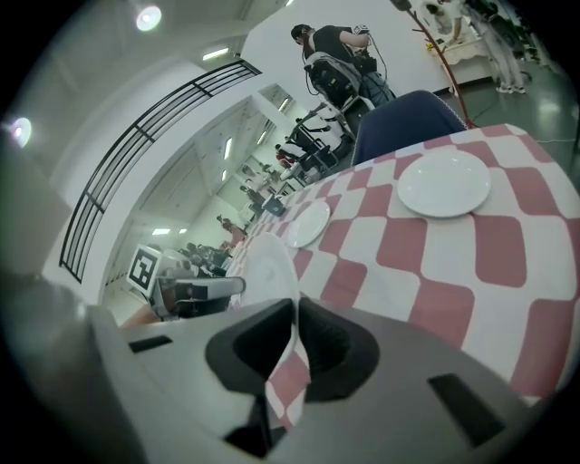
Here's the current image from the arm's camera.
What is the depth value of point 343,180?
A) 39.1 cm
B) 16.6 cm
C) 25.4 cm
A
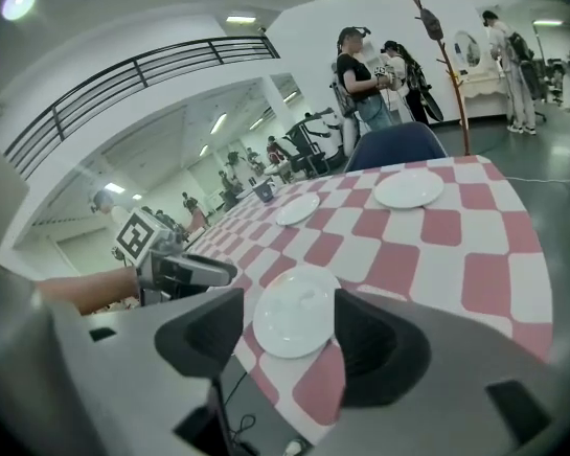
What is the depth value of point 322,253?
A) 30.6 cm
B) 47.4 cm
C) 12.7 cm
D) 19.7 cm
A
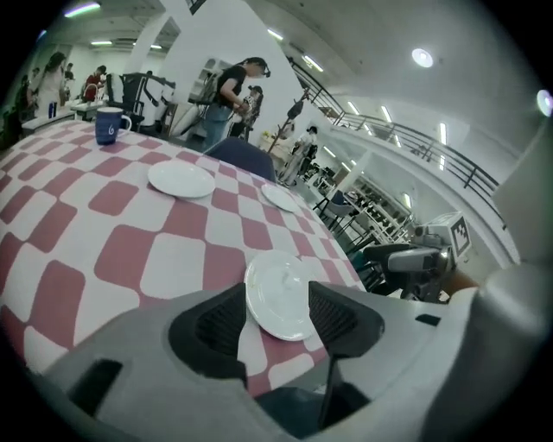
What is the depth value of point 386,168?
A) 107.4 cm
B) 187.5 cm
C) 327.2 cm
C
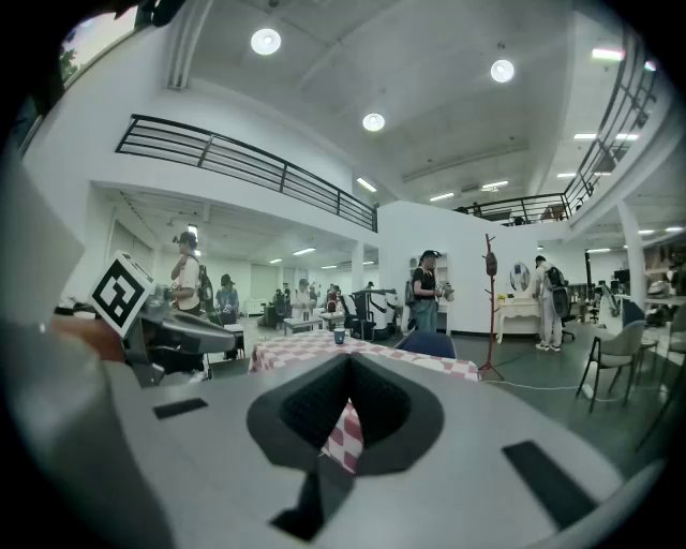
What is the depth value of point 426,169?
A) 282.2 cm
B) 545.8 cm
B
